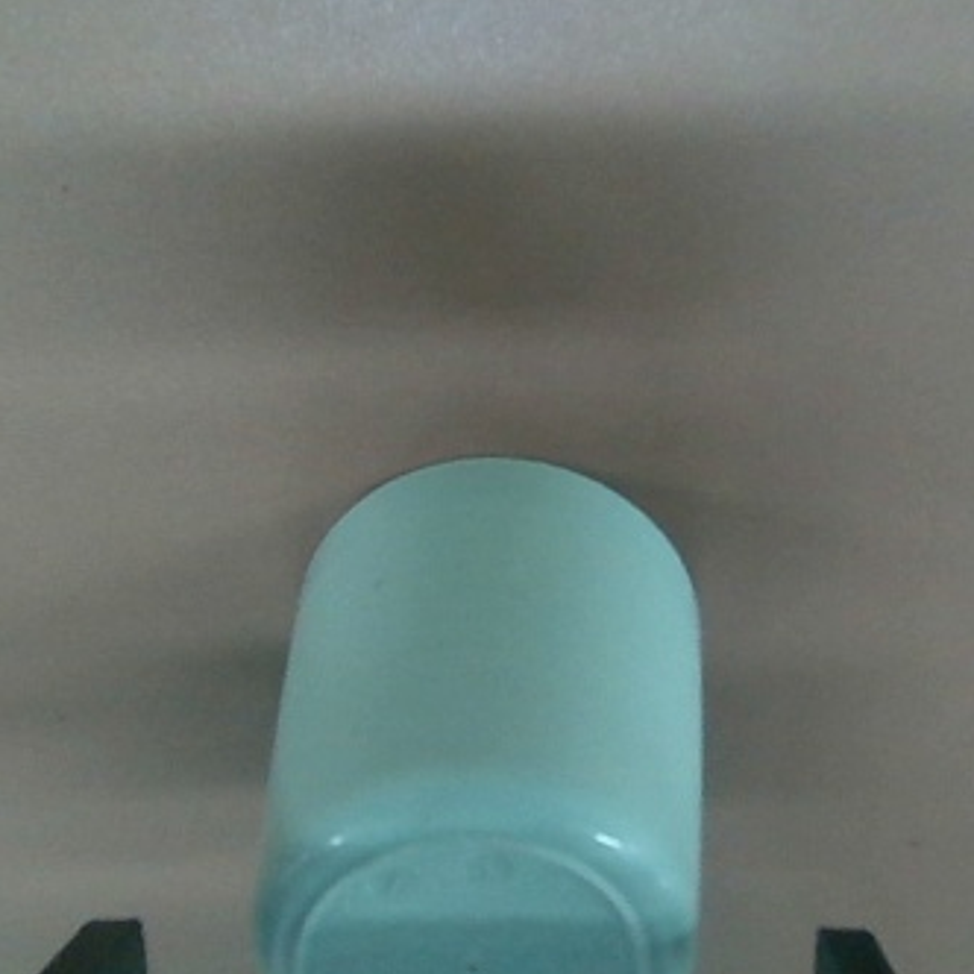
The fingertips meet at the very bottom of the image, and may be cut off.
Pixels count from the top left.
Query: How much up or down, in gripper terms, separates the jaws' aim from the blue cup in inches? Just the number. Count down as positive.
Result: -1.4
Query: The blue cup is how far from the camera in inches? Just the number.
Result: 5.2
